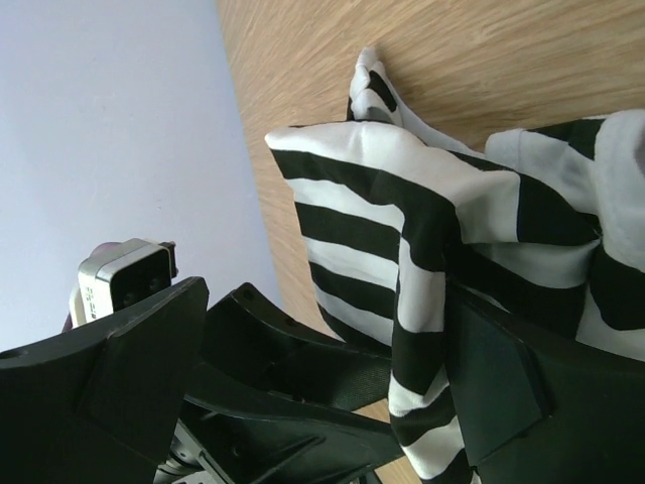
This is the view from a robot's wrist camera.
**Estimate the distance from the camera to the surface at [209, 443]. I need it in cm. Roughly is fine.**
18

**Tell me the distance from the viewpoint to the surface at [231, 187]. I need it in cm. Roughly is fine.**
74

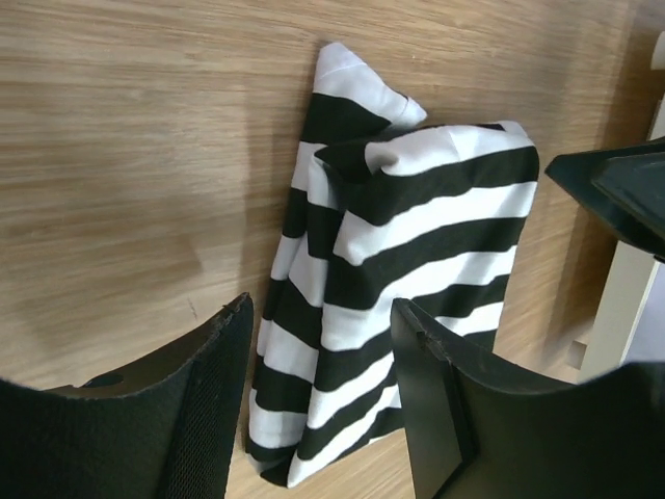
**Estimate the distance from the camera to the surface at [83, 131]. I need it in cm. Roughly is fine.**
12

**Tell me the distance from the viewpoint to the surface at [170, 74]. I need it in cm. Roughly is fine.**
13

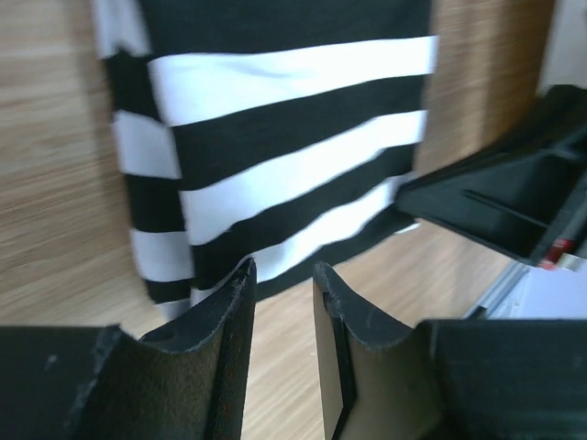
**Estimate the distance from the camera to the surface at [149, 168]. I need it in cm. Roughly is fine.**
12

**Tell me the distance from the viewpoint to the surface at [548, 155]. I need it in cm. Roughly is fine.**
19

